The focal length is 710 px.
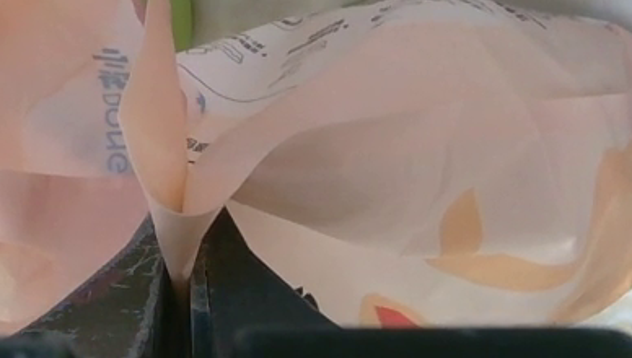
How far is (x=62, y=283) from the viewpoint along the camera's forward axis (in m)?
0.172

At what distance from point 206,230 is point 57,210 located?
77mm

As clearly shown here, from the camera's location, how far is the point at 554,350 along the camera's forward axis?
37 mm

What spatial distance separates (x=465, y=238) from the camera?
0.596 ft

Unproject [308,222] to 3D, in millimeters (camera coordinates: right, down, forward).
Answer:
(-2, 9, 151)

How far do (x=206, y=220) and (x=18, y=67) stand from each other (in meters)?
0.103

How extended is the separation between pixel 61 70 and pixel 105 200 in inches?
1.66

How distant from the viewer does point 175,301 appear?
98mm

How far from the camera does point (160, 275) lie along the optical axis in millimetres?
97

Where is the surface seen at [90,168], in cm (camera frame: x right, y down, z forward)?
(-5.9, -0.3, 18.0)

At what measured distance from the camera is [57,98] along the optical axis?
0.187 metres

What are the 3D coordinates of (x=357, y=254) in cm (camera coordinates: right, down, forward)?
(0.8, 1.6, 15.8)

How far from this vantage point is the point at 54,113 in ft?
0.607

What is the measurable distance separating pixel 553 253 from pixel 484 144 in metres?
0.036

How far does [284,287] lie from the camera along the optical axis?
95mm

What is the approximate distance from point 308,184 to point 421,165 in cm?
3.4

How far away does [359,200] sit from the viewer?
0.160 meters

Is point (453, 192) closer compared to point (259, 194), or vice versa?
point (259, 194)

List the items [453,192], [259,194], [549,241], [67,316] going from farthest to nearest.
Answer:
[549,241], [453,192], [259,194], [67,316]

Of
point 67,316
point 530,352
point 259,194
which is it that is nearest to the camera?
point 530,352

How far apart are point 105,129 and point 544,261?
123 mm
